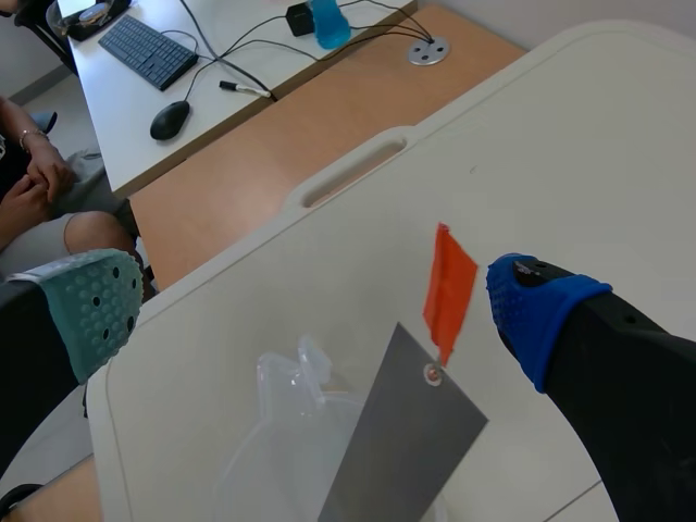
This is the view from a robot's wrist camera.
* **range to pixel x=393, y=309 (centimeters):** 29.0
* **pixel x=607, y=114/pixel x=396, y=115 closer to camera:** pixel x=607, y=114
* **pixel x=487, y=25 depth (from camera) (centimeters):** 73.7
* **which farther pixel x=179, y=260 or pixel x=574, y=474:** pixel x=179, y=260
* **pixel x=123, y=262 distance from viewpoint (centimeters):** 10.3
